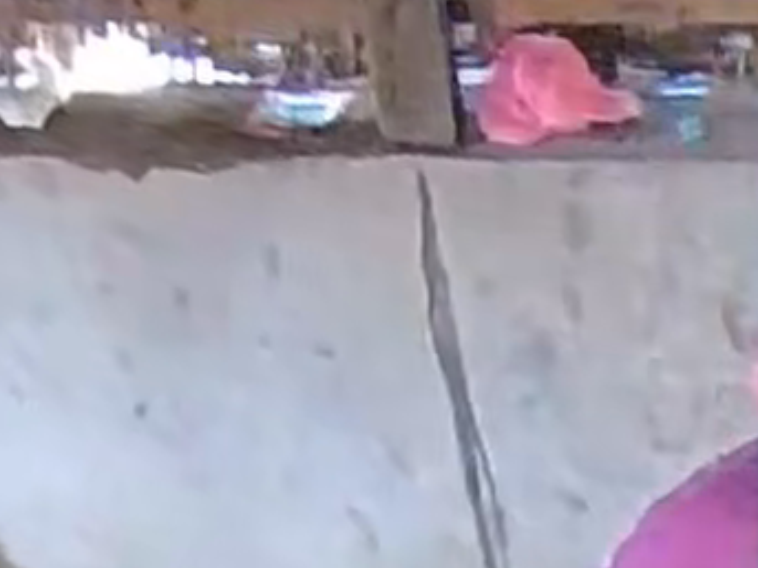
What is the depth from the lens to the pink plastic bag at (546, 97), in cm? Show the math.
Edges: (472, 101), (637, 101)
Real size across the line of sight ≈ 12.8 cm
Size in pixels = 637 - 472 = 165 px
Focal length ≈ 1720 px
Depth = focal length · real size / size in pixels = 1720 · 12.8 / 165 = 133.4 cm
